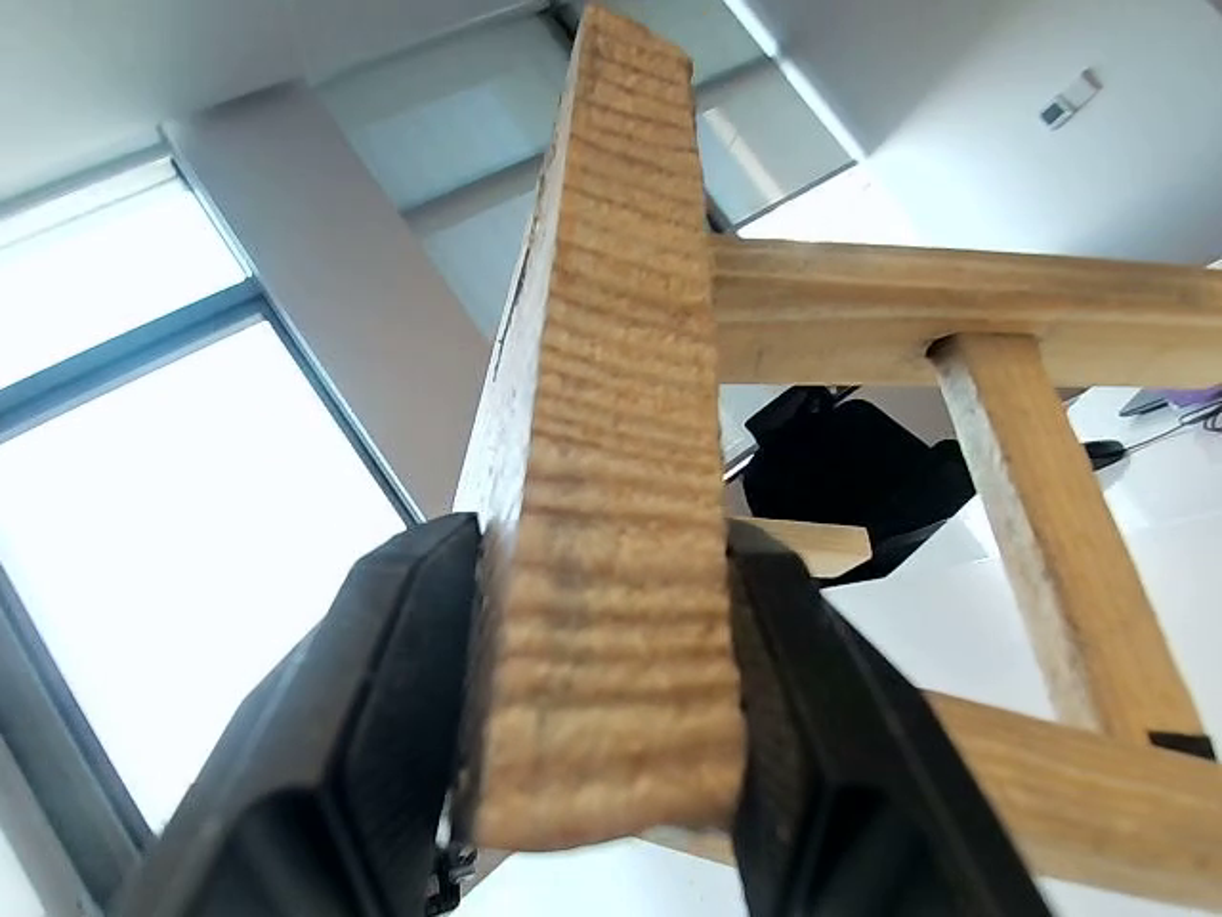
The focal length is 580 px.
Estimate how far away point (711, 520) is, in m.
0.076
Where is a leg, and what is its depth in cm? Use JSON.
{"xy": [955, 306], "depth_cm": 13.6}
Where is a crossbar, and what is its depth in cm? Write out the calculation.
Position in the image: (1033, 516)
Edges: (1004, 564), (1111, 519)
Size in the image = sqrt((1111 - 1004)**2 + (564 - 519)**2) = 116 px
Real size ~ 2.4 cm
Distance from the camera = focal length * real size / size in the image = 580 * 2.4 / 116 = 12.0 cm
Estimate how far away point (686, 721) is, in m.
0.065
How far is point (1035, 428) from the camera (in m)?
0.133
